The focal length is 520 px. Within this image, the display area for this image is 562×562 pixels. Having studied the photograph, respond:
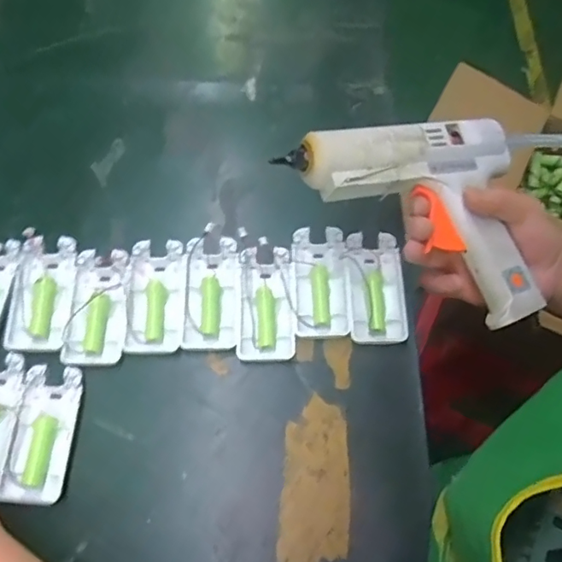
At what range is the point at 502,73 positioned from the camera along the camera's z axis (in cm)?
205.2

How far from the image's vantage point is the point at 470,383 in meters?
0.782

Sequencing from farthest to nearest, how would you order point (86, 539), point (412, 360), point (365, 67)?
1. point (365, 67)
2. point (412, 360)
3. point (86, 539)

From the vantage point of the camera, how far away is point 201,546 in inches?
14.65

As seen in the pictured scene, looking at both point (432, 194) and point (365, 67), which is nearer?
point (432, 194)

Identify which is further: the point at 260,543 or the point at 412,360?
the point at 412,360

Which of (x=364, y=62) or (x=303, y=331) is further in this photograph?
(x=364, y=62)

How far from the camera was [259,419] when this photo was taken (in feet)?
1.332

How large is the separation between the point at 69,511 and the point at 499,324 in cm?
33.6

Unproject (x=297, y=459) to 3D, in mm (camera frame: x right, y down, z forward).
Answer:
(13, 135, 394)

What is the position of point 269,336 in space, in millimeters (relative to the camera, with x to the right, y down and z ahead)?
(-9, 44, 420)

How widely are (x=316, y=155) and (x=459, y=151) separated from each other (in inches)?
4.61

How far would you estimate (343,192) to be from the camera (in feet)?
1.218

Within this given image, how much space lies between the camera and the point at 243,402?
409 mm

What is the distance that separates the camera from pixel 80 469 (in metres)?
0.383

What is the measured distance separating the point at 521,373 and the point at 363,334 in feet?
1.380

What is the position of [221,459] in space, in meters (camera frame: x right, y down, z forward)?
(-0.045, 0.135, 0.396)

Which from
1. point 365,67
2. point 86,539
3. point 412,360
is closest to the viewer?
point 86,539

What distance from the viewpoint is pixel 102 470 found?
0.385 m

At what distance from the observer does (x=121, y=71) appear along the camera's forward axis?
52.8 cm

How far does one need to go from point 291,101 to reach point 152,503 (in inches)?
15.02

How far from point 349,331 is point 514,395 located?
1.525 feet

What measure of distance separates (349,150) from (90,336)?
248 millimetres
